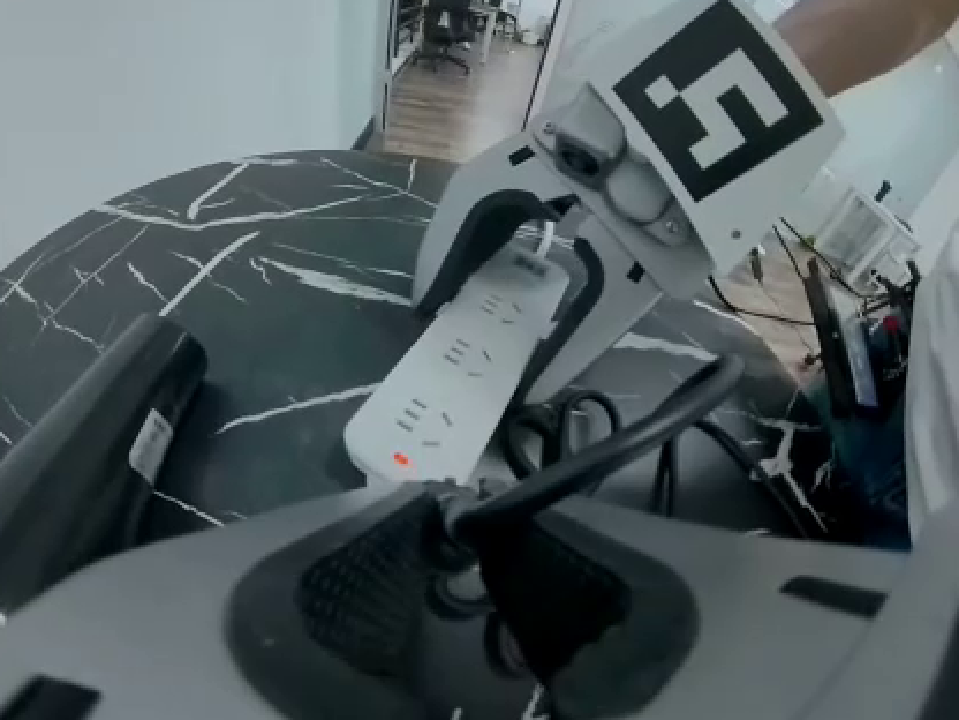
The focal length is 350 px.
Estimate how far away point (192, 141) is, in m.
0.50
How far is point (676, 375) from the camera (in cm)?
23.0
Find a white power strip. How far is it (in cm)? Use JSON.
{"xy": [427, 425], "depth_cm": 14.6}
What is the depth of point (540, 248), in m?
0.28
